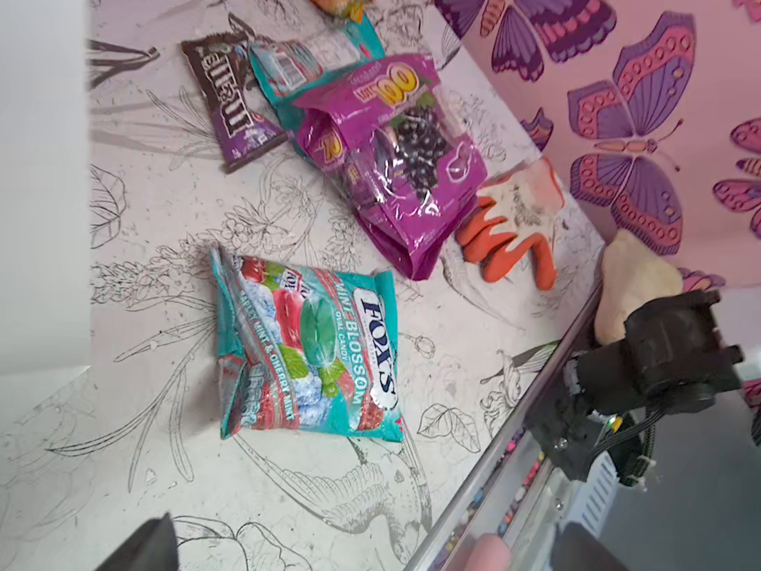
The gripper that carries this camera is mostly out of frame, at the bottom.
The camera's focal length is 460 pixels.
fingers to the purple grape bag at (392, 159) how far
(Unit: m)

0.339 m.

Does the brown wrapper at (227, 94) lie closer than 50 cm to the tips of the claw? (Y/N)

Y.

